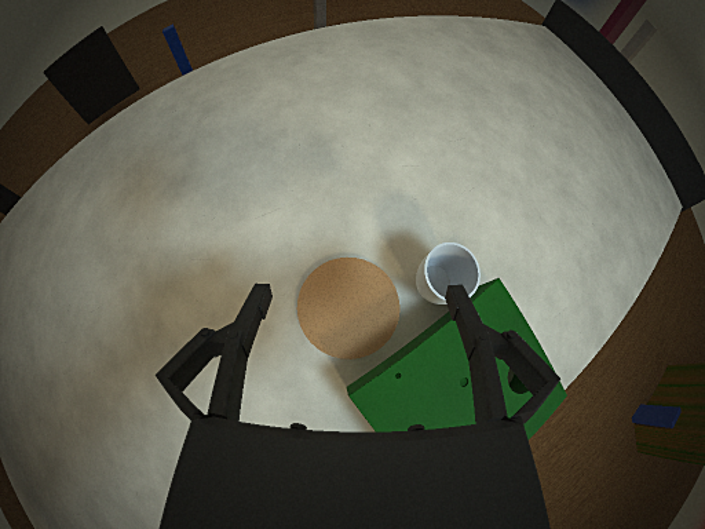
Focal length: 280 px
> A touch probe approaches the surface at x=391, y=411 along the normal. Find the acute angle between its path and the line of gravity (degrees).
Roughly 0 degrees.
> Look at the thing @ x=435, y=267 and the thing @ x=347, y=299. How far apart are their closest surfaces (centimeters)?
Roughly 1.8 cm.
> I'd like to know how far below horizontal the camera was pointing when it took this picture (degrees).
Roughly 75 degrees.
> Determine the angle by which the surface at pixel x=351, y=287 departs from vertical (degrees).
Roughly 90 degrees.
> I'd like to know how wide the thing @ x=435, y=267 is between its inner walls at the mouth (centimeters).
Roughly 4.3 cm.
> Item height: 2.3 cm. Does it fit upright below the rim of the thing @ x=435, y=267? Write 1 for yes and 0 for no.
1
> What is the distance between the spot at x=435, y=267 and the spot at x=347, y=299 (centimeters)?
Roughly 8.5 cm.
